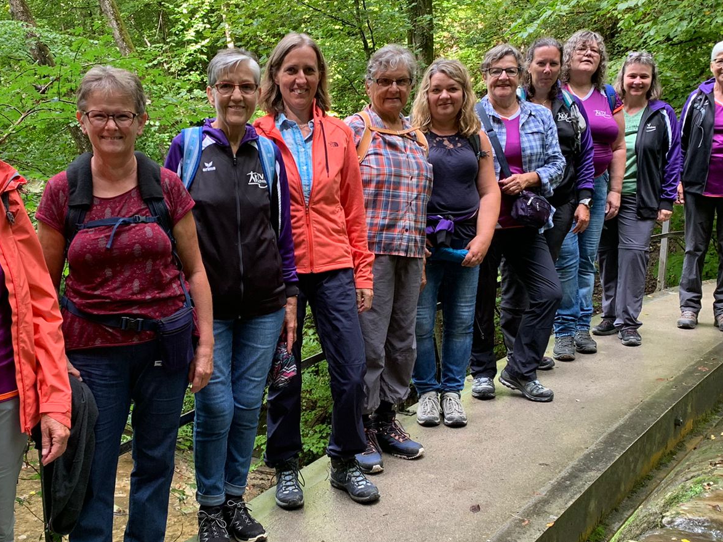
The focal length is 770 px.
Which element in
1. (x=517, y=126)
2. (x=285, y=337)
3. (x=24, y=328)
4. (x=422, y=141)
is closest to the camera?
(x=24, y=328)

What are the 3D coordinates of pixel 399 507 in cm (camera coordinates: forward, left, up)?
(388, -19, -121)

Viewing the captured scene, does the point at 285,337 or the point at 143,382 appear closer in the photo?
the point at 143,382

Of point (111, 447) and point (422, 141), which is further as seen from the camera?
point (422, 141)

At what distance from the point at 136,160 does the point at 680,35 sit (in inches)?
434

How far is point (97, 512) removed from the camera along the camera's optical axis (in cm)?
276

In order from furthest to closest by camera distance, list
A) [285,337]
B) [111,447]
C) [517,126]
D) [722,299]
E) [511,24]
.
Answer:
[511,24] > [722,299] > [517,126] > [285,337] > [111,447]

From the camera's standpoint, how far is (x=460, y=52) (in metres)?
19.2

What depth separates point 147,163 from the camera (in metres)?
2.80

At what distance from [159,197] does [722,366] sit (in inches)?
210

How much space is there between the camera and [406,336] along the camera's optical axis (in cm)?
437

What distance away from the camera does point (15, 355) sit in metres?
2.34

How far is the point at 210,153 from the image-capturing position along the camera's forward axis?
10.5 feet

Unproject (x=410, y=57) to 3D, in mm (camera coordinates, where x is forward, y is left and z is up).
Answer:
(4120, -246, 1105)

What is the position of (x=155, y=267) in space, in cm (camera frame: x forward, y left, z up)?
(277, 76, 1)

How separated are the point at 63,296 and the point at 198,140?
0.88 meters

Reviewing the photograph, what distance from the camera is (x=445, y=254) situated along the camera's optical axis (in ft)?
15.2

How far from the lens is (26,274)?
7.96 feet

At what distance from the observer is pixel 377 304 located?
13.6ft

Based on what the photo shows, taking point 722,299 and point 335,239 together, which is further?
point 722,299

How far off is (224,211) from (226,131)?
337 millimetres

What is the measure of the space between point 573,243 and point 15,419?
4927 millimetres

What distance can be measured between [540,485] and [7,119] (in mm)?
5134
